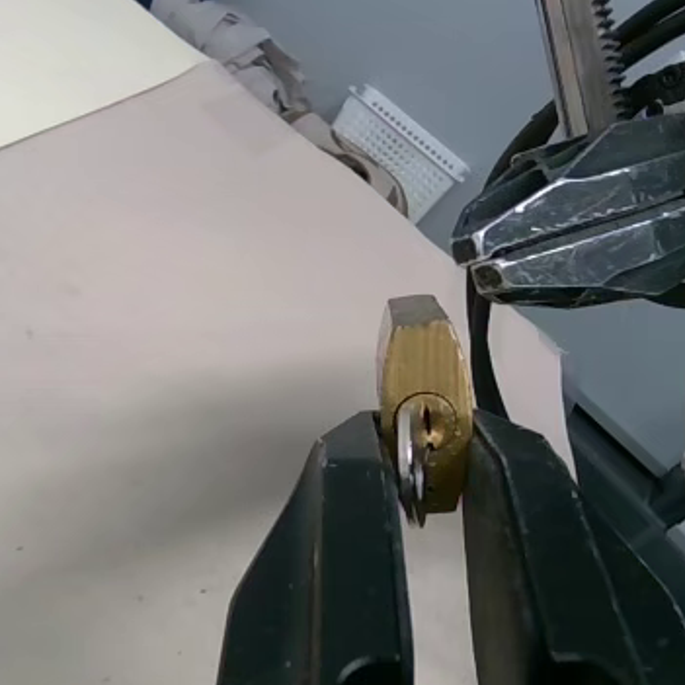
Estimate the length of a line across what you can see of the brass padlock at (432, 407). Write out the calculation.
Real size: about 1.1 cm
Edges: (379, 412), (472, 405)
Apparent size = sqrt((472 - 379)^2 + (412 - 405)^2) = 93 px
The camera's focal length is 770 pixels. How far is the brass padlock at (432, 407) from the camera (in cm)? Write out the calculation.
Depth = focal length * real size / apparent size = 770 * 1.1 / 93 = 9.1 cm
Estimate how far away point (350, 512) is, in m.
0.073
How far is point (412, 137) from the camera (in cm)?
117.5
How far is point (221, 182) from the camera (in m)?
0.492
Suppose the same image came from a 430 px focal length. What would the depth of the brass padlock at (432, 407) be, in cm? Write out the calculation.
Depth = focal length * real size / apparent size = 430 * 1.1 / 93 = 5.1 cm
